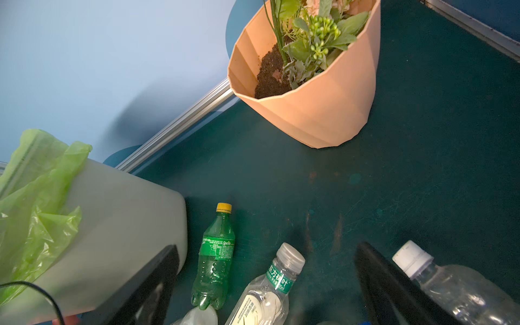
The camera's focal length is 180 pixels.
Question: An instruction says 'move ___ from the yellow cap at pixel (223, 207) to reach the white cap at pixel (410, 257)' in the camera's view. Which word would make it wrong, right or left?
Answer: left

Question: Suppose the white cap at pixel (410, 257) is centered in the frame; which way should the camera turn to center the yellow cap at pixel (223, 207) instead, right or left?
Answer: left

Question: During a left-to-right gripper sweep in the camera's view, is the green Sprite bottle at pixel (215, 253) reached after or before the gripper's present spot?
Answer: before

